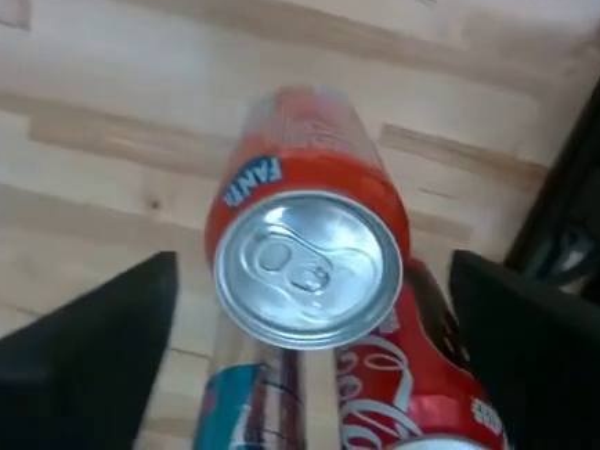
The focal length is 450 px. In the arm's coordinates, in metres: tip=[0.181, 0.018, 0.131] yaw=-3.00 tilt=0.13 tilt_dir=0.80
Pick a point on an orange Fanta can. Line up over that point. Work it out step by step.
Orange Fanta can: pixel (310, 251)
Where the gripper would land: (323, 239)
Gap right in the picture ≈ -0.005 m
Gap up in the picture ≈ -0.003 m
Picture right, in the arm's axes = (cos(yaw), sin(yaw)) = (cos(-3.00), sin(-3.00)) = (-0.990, -0.141)
Picture up, in the arm's axes = (-sin(yaw), cos(yaw)) = (0.141, -0.990)
Move = gap right × picture right + gap up × picture up = -0.005 × (-0.990, -0.141) + (-0.003) × (0.141, -0.990) = (0.005, 0.004) m
New position = tip + move = (0.181, 0.018) + (0.005, 0.004) = (0.186, 0.022) m
Distance to move = √(0.005² + 0.004²) = 0.006 m
Lined up before the move (within 0.02 m)? 0.006 < 0.02, so yes
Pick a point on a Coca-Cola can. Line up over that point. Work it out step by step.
Coca-Cola can: pixel (420, 381)
Where the gripper would land: (323, 239)
Gap right in the picture ≈ 0.040 m
Gap up in the picture ≈ -0.074 m
Picture right, in the arm's axes = (cos(yaw), sin(yaw)) = (cos(-3.00), sin(-3.00)) = (-0.990, -0.141)
Picture up, in the arm's axes = (-sin(yaw), cos(yaw)) = (0.141, -0.990)
Move = gap right × picture right + gap up × picture up = 0.040 × (-0.990, -0.141) + (-0.074) × (0.141, -0.990) = (-0.050, 0.068) m
New position = tip + move = (0.181, 0.018) + (-0.050, 0.068) = (0.131, 0.086) m
Distance to move = √((-0.050)² + 0.068²) = 0.084 m
Lined up before the move (within 0.02 m)? 0.084 ≥ 0.02, so no
